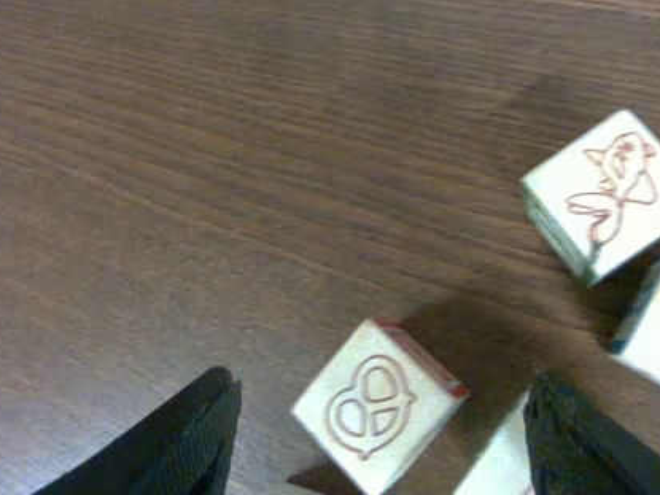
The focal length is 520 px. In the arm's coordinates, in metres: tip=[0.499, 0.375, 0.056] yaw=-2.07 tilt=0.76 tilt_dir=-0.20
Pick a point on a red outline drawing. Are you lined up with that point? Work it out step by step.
Red outline drawing: pixel (363, 440)
Where the gripper would land, going straight down: (412, 388)
Error right in the image ≈ -0.012 m
Error up in the image ≈ -0.012 m
Image right, in the arm's axes = (cos(yaw), sin(yaw)) = (cos(-2.07), sin(-2.07)) = (-0.479, -0.878)
Image up, in the arm's axes = (-sin(yaw), cos(yaw)) = (0.878, -0.479)
Move = error right · image right + error up · image up = -0.012 · (-0.479, -0.878) + (-0.012) · (0.878, -0.479) = (-0.005, 0.016) m
Target = tip + move = (0.499, 0.375) + (-0.005, 0.016) = (0.494, 0.391) m
Length of the move = √((-0.005)² + 0.016²) = 0.017 m
Lined up (within 0.02 m)? 0.017 < 0.02, so yes
